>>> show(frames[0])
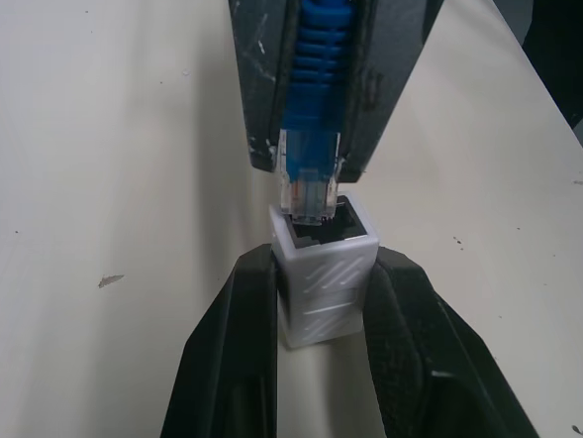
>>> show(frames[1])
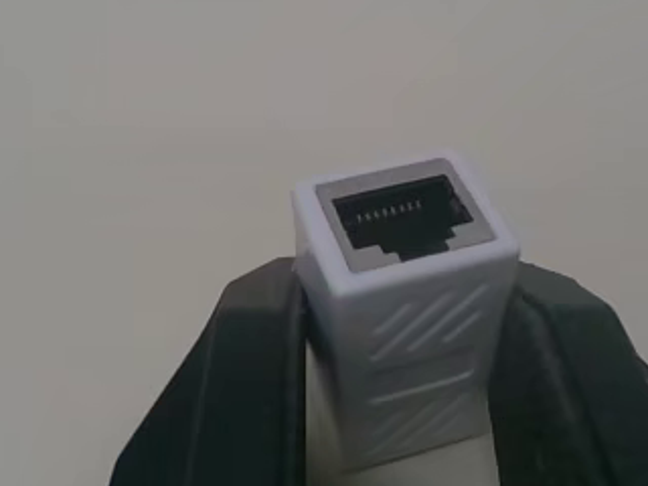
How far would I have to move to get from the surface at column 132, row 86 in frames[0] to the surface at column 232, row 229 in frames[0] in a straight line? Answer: approx 78 mm
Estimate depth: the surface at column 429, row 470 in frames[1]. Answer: Roughly 99 mm from the viewpoint.
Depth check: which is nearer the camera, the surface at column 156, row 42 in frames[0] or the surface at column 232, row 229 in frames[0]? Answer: The surface at column 232, row 229 in frames[0] is nearer.
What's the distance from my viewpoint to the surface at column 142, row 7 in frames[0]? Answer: I'd estimate 182 mm.
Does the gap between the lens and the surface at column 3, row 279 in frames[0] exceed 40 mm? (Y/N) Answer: Y.
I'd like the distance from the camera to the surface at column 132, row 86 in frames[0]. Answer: Roughly 151 mm.
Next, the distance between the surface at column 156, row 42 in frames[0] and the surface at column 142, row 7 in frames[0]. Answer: They're about 29 mm apart.
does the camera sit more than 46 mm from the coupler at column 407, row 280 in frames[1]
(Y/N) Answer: Y.
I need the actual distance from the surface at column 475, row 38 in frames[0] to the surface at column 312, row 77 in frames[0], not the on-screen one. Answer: It comes to 169 mm.
